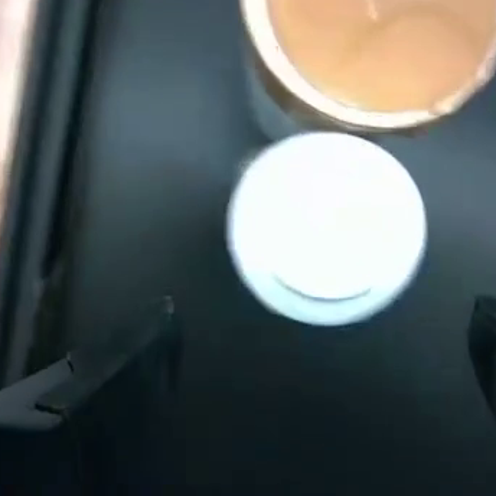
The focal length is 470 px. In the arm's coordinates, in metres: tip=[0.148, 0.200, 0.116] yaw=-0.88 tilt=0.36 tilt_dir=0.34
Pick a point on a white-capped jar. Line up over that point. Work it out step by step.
White-capped jar: at (325, 228)
Going straight down, the gripper lands at: (323, 320)
Error right in the image ~ -0.001 m
Error up in the image ~ 0.021 m
Image right, in the arm's axes = (cos(yaw), sin(yaw)) = (cos(-0.88), sin(-0.88)) = (0.637, -0.771)
Image up, in the arm's axes = (-sin(yaw), cos(yaw)) = (0.771, 0.637)
Move = error right * image right + error up * image up = -0.001 * (0.637, -0.771) + 0.021 * (0.771, 0.637) = (0.016, 0.014) m
Goal = tip + move = (0.148, 0.200) + (0.016, 0.014) = (0.164, 0.214) m
Distance to move = sqrt(0.016**2 + 0.014**2) = 0.021 m
Lined up already (within 0.02 m)? 0.021 >= 0.02, so no
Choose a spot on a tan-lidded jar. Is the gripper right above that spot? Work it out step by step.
Tan-lidded jar: at (379, 42)
Going straight down, the gripper lands at: (323, 320)
Error right in the image ~ 0.010 m
Error up in the image ~ 0.063 m
Image right, in the arm's axes = (cos(yaw), sin(yaw)) = (cos(-0.88), sin(-0.88)) = (0.637, -0.771)
Image up, in the arm's axes = (-sin(yaw), cos(yaw)) = (0.771, 0.637)
Move = error right * image right + error up * image up = 0.010 * (0.637, -0.771) + 0.063 * (0.771, 0.637) = (0.055, 0.032) m
Goal = tip + move = (0.148, 0.200) + (0.055, 0.032) = (0.203, 0.232) m
Distance to move = sqrt(0.055**2 + 0.032**2) = 0.064 m
Lined up (within 0.02 m)? 0.064 >= 0.02, so no
